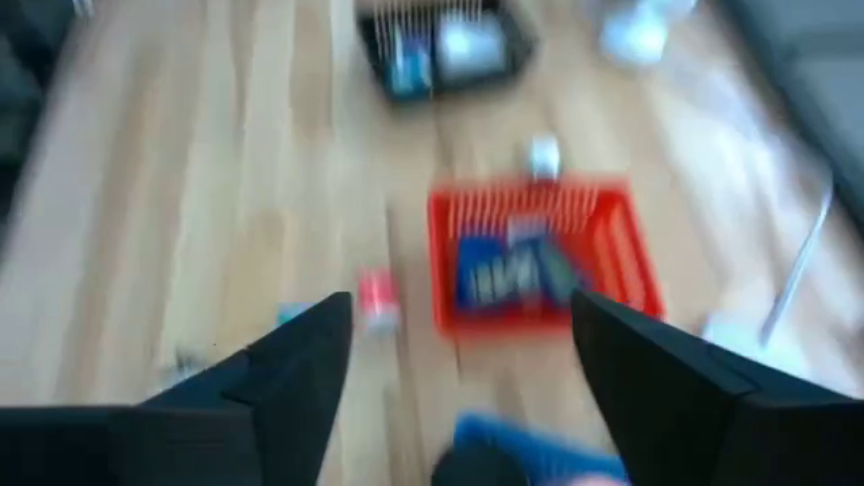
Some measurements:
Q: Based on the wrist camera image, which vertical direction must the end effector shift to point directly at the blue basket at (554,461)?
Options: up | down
down

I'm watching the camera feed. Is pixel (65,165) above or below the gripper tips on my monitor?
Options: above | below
above

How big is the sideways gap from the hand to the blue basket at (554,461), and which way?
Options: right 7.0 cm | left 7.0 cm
right 7.0 cm

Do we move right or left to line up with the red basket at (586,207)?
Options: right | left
right

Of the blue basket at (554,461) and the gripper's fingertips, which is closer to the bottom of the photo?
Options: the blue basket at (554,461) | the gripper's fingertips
the blue basket at (554,461)

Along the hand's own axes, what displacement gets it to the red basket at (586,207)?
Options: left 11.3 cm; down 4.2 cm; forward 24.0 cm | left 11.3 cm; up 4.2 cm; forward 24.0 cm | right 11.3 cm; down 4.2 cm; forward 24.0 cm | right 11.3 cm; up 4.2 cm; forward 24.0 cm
right 11.3 cm; down 4.2 cm; forward 24.0 cm

